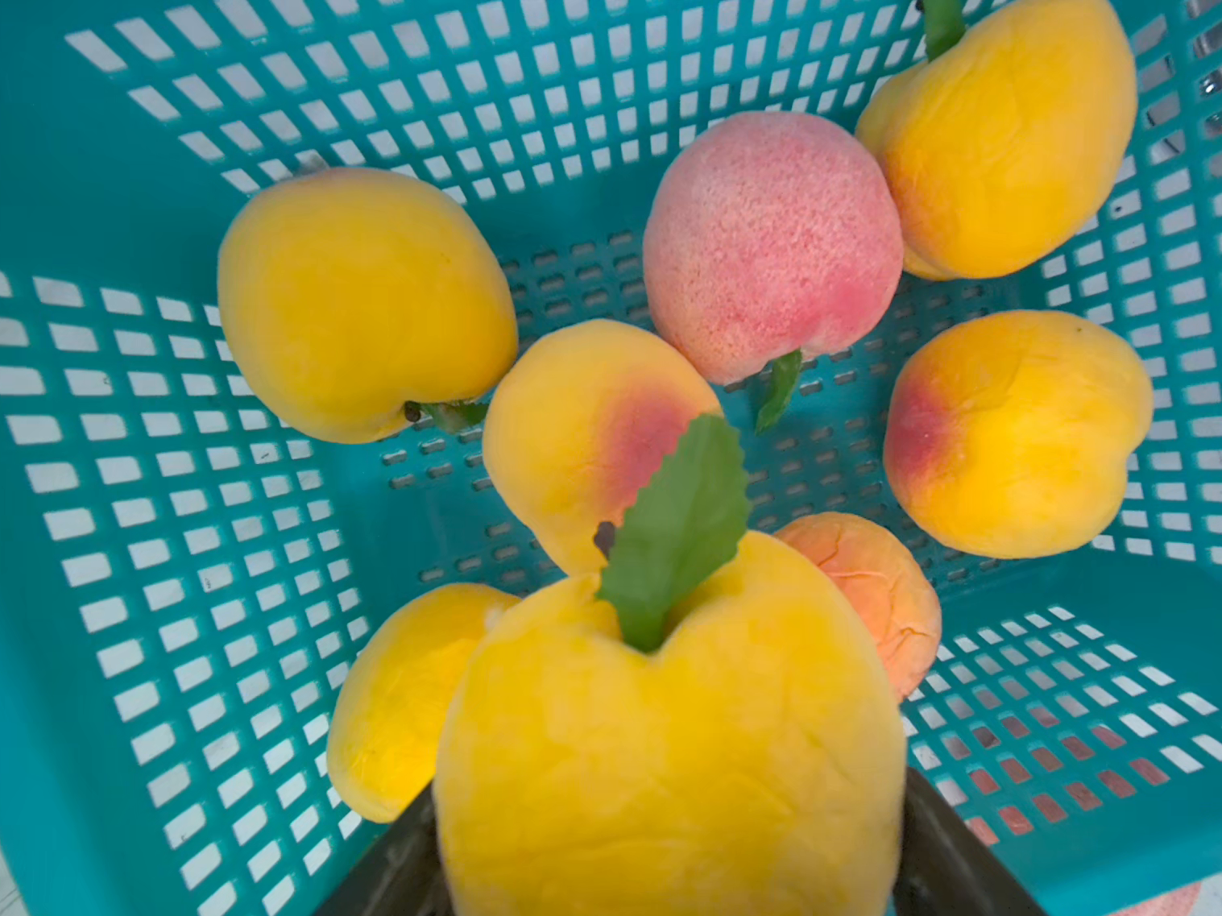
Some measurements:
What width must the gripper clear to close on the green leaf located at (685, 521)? 0.016 m
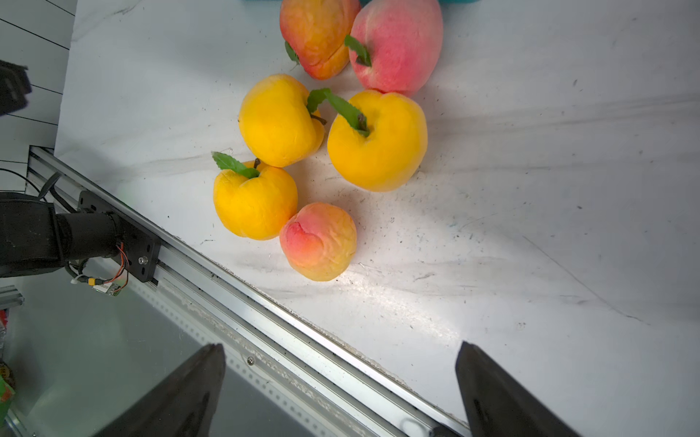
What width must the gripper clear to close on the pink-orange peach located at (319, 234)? 0.064 m
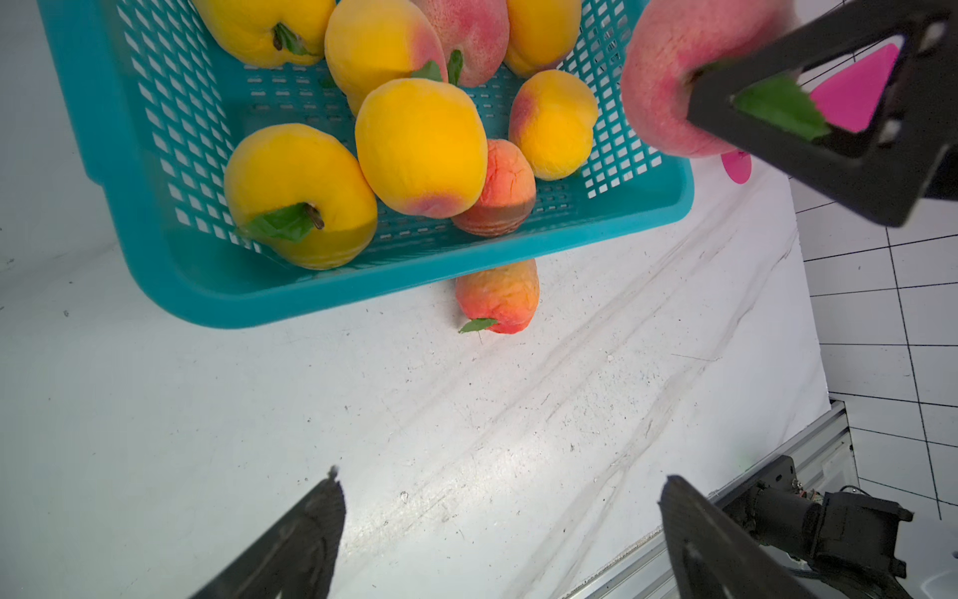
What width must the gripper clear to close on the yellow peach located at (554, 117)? 0.069 m
